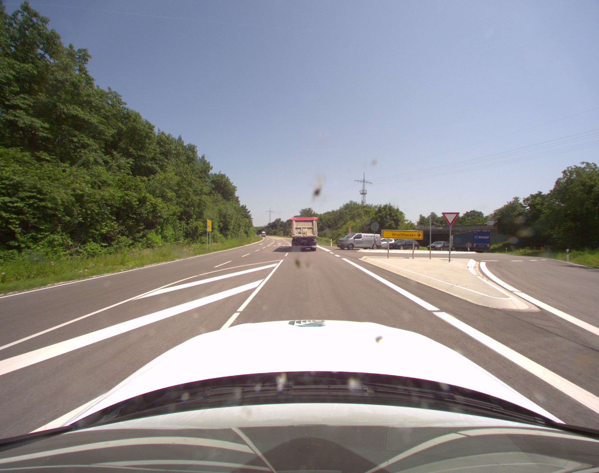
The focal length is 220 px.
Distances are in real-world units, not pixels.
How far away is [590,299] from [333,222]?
6572 centimetres

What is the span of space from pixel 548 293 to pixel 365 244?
19.3 m

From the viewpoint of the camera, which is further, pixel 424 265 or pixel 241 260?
pixel 241 260

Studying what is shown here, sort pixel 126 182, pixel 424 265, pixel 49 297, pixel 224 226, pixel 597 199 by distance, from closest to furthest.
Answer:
pixel 49 297 → pixel 424 265 → pixel 126 182 → pixel 597 199 → pixel 224 226

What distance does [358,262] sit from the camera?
1256cm

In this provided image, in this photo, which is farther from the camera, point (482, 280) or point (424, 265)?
point (424, 265)

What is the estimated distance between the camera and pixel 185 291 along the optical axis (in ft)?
21.0

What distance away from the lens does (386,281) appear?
769 centimetres

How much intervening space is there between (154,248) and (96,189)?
6.06 meters

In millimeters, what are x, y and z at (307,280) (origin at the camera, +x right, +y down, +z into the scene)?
(142, 1532, 7745)

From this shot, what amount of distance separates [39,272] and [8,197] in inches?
166

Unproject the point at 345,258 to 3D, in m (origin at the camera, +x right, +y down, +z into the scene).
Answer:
(2.75, 1.50, 14.76)

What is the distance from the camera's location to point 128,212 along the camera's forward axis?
1751cm

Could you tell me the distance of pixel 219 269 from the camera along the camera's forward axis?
10784 millimetres

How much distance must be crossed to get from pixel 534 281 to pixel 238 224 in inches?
2103

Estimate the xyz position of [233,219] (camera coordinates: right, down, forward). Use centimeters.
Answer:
(-1404, -304, 4466)

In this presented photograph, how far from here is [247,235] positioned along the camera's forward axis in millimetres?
73602

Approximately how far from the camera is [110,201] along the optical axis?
15905 mm

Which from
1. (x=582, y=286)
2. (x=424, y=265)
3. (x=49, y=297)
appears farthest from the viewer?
(x=424, y=265)

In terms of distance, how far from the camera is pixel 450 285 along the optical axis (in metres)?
6.20

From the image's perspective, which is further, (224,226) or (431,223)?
(224,226)

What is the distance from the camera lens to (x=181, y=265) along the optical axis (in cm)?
1303

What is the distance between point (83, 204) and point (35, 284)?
7980 millimetres
